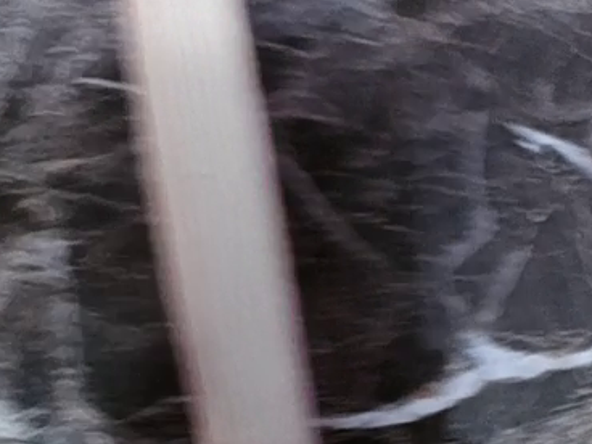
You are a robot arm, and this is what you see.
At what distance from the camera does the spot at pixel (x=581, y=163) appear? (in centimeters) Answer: approx. 10.4 centimeters
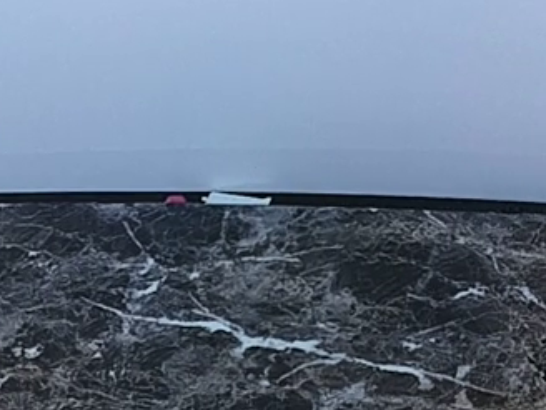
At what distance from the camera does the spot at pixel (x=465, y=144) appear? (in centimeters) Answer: approx. 48.1 centimeters
